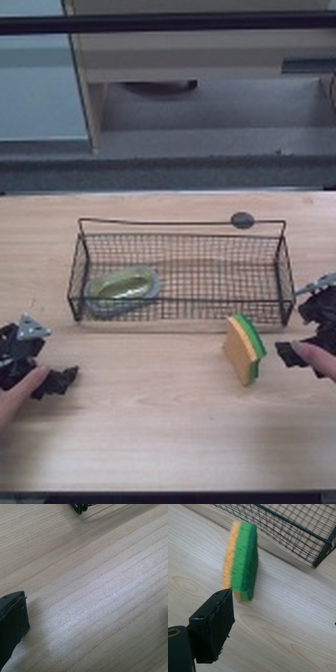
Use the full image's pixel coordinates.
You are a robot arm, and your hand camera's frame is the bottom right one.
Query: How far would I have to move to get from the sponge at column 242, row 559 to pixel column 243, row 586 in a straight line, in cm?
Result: Somewhere around 2.7 cm.
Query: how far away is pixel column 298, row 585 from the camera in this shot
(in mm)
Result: It's 238 mm away.
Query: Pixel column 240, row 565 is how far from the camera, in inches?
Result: Maybe 6.0 in.
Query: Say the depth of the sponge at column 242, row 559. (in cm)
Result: Close to 15.1 cm.
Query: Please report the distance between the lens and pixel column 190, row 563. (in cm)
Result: It's roughly 26.4 cm from the lens.
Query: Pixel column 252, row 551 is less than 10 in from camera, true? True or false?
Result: True.
